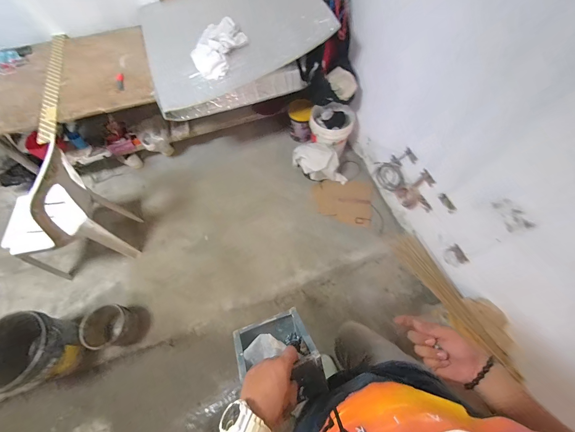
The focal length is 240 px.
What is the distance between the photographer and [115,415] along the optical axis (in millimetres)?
1200

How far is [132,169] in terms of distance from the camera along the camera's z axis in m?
1.828

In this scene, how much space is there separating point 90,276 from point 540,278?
222.1 cm

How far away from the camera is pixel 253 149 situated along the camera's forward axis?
74.83 inches

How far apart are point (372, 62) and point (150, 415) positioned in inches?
86.53

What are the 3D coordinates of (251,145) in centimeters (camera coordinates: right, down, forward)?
(-28.9, -55.4, 192.4)

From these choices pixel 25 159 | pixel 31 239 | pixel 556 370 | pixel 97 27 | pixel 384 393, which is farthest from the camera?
pixel 97 27

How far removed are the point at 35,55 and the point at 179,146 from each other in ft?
2.960

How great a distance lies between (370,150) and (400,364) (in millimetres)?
1399

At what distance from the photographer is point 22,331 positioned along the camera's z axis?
1.011 meters

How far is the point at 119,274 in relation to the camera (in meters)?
1.522

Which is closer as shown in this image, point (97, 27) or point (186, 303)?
point (186, 303)

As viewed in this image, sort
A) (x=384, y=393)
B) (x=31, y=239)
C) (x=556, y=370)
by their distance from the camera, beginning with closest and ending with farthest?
1. (x=384, y=393)
2. (x=556, y=370)
3. (x=31, y=239)

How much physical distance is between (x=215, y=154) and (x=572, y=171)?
1.866m

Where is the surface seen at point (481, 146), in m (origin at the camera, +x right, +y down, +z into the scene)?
(0.712, -0.258, 0.902)

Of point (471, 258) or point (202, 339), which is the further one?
point (202, 339)

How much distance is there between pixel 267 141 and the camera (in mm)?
1925

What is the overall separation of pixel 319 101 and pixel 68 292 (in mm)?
1913

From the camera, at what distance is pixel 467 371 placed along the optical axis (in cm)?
43.6

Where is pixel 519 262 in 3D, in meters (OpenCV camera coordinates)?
(0.921, 0.185, 0.975)

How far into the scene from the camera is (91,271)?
1489 millimetres

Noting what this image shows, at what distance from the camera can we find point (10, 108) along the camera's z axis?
4.123ft

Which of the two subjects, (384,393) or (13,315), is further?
(13,315)
